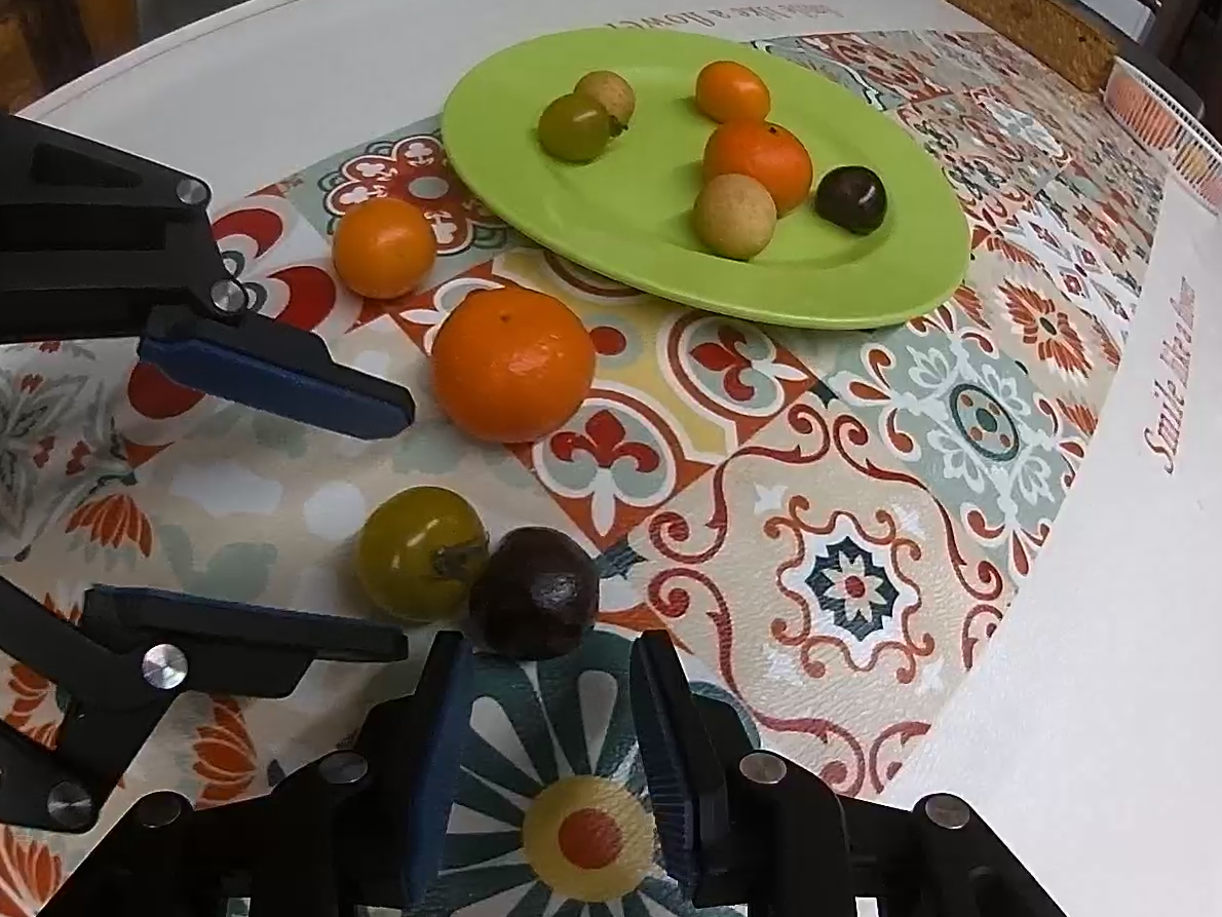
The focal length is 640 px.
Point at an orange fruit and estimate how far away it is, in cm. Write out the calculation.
Pixel: (510, 361)
Edge pixels: (431, 368), (595, 360)
Apparent span = √((595 − 431)² + (368 − 360)²) = 164 px
Physical span ≈ 3.9 cm
Depth = focal length × physical span ÷ apparent span = 640 × 3.9 ÷ 164 = 15.2 cm
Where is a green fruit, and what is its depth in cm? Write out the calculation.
Pixel: (419, 551)
Edge pixels: (365, 523), (474, 579)
Apparent span = √((474 − 365)² + (579 − 523)²) = 123 px
Physical span ≈ 2.6 cm
Depth = focal length × physical span ÷ apparent span = 640 × 2.6 ÷ 123 = 13.5 cm
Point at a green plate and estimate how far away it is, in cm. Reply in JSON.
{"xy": [613, 214], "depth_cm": 20.7}
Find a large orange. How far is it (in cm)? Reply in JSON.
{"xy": [767, 153], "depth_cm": 19.2}
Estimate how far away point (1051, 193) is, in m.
0.28
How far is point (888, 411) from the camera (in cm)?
18.1
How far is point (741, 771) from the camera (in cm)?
7.7
